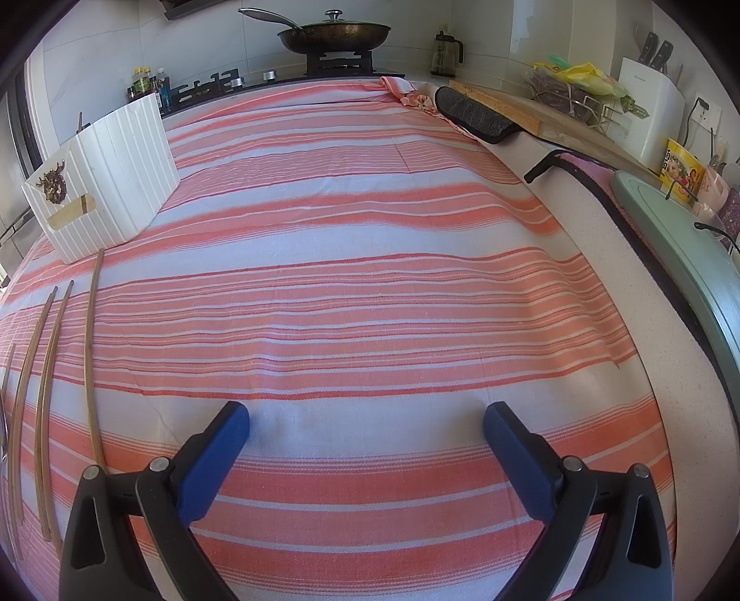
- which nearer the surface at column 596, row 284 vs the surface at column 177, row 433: surface at column 177, row 433
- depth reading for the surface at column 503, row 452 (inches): 3.3
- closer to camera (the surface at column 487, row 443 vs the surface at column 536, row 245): surface at column 487, row 443
